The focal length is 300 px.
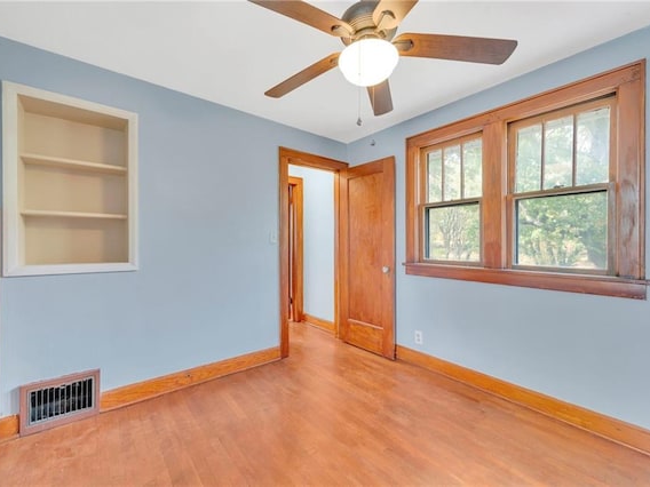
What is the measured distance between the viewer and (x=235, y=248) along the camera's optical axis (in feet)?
9.31

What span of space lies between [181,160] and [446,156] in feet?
7.80

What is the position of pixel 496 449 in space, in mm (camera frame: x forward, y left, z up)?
(1793, -997, -1207)

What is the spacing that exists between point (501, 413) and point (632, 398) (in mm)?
722

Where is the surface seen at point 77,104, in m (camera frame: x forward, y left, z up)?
(2.04, 1.69, 0.95)

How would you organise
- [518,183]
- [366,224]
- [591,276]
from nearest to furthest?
[591,276]
[518,183]
[366,224]

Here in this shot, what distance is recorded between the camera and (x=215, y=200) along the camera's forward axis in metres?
2.72

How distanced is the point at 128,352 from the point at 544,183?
332 cm

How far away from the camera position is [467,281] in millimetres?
2636

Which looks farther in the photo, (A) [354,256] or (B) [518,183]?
(A) [354,256]

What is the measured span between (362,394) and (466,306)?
115 centimetres

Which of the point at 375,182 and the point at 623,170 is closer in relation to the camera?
the point at 623,170

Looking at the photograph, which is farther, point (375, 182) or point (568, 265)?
point (375, 182)

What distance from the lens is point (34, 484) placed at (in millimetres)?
1495

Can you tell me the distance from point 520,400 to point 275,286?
226 cm

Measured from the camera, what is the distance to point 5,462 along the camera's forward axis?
163cm

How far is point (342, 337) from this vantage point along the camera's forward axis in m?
3.74

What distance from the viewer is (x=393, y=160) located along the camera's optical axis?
3.20 meters

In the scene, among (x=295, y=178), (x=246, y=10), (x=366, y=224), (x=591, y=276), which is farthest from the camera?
(x=295, y=178)

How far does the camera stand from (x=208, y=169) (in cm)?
267

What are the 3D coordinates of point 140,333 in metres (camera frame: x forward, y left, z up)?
(2.30, 1.42, -0.69)

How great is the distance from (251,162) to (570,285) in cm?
274

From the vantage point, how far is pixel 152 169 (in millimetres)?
2362
